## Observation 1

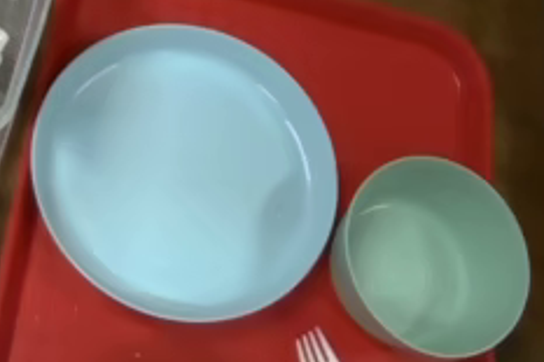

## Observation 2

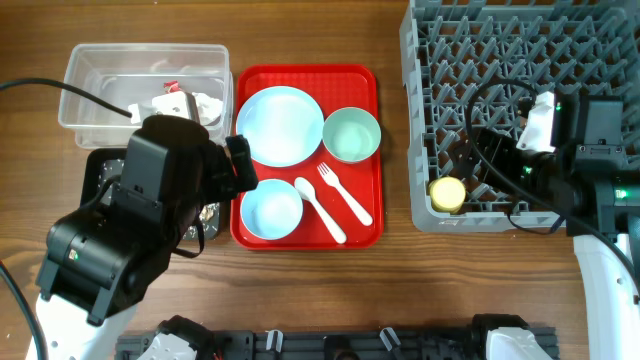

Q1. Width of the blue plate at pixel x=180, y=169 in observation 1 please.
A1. about 18.3 cm

